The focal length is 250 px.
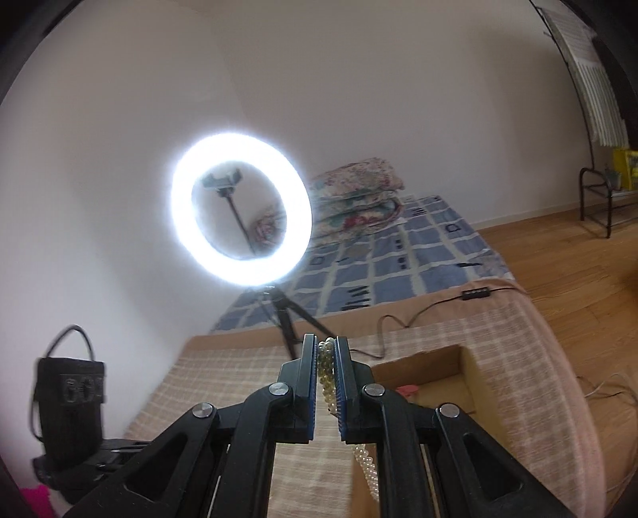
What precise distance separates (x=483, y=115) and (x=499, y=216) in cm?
69.1

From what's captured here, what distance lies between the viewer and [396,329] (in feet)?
1.613

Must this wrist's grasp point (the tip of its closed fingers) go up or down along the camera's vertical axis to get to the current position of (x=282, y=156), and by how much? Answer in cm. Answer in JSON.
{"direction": "up", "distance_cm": 20.0}

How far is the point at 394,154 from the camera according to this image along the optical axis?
134.2cm

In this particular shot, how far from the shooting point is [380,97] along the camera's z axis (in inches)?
46.22

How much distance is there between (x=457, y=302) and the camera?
0.478m

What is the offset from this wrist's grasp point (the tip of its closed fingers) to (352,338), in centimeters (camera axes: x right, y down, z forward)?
(6.8, 9.8, 39.3)

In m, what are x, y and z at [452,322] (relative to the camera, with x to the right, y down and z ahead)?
(0.263, 0.092, 0.435)

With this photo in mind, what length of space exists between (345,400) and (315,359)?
0.097ft

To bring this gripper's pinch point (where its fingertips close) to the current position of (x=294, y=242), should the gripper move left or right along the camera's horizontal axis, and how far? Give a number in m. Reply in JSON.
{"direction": "left", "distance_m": 0.041}

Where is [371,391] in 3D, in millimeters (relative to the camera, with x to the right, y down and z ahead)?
(18, 40, 79)

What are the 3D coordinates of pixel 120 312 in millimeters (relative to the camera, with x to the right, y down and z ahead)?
(-589, 106, 538)

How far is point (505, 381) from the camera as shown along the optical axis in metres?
0.270

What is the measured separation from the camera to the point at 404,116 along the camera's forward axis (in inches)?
47.20

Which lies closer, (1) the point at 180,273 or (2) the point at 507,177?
(1) the point at 180,273

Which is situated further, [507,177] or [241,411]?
[507,177]

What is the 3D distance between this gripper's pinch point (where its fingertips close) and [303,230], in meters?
0.250

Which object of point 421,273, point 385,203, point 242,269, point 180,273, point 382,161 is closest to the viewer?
point 242,269

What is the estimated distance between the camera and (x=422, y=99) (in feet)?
3.635

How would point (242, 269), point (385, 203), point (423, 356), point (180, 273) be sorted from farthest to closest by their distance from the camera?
point (385, 203)
point (180, 273)
point (242, 269)
point (423, 356)

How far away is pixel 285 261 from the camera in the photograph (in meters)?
0.394

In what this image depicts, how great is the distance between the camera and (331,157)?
1441 mm

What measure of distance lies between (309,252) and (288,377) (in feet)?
3.752

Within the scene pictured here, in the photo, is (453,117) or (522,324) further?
(453,117)

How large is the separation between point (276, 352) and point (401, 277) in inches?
16.12

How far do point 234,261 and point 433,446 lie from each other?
0.428 m

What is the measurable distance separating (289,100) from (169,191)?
104.6 cm
